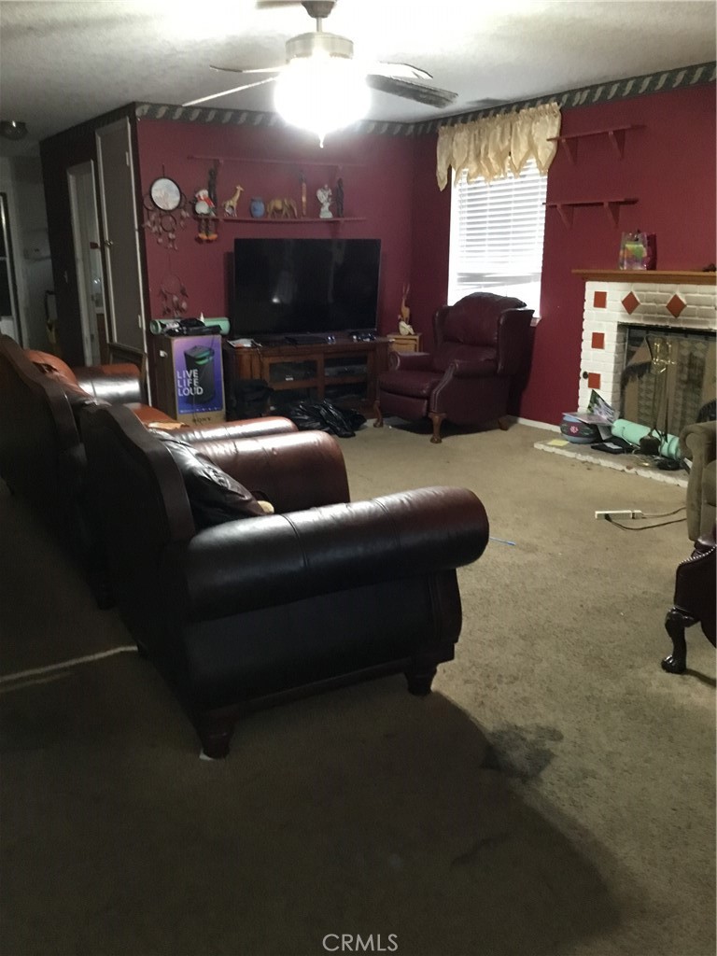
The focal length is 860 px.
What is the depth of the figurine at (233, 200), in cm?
678.3
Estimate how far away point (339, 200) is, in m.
7.255
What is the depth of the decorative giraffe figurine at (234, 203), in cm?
678.3
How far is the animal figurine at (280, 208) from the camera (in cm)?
710.8
